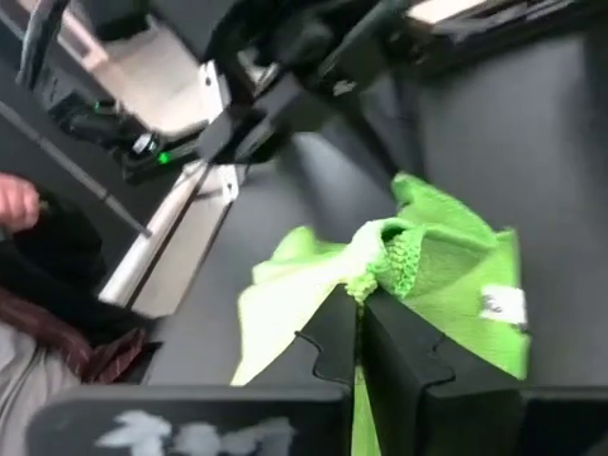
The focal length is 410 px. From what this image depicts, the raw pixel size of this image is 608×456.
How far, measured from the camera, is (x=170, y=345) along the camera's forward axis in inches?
13.00

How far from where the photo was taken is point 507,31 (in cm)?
33.8

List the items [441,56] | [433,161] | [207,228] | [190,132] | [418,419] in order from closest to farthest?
[418,419], [433,161], [441,56], [190,132], [207,228]

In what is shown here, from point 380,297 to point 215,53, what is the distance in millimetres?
144

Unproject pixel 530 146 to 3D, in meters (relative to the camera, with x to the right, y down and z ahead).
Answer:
(0.149, -0.054, 0.265)

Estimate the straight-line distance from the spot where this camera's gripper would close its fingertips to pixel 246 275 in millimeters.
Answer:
239

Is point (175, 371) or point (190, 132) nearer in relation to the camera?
point (175, 371)

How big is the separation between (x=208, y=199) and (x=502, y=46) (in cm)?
213.5

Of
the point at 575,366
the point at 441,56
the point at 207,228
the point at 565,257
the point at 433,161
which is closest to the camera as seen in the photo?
the point at 575,366

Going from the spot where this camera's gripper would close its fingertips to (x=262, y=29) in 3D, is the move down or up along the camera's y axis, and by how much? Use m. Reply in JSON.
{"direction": "up", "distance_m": 0.114}

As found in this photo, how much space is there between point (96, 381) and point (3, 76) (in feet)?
6.30

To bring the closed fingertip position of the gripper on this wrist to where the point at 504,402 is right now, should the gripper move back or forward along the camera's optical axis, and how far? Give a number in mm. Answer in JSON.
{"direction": "back", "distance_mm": 71}

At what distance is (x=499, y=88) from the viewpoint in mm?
318

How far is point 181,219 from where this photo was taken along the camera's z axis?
7.827 ft

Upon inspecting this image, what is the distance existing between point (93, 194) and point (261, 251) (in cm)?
224.8

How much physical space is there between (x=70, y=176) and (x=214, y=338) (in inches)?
88.60

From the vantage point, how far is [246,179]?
448 millimetres

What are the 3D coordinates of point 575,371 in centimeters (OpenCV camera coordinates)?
(11.8, 6.3, 17.3)

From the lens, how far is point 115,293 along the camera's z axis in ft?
7.36

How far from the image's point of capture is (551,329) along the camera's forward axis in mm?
189

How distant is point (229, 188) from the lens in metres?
0.45

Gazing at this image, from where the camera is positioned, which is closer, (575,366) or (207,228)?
(575,366)

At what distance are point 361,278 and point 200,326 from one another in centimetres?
24.9

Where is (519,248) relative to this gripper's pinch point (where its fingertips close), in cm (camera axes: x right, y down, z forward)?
(10.7, -0.7, 11.5)

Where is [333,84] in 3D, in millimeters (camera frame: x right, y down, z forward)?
(14, -68, 194)

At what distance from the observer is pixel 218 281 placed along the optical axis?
0.35 metres
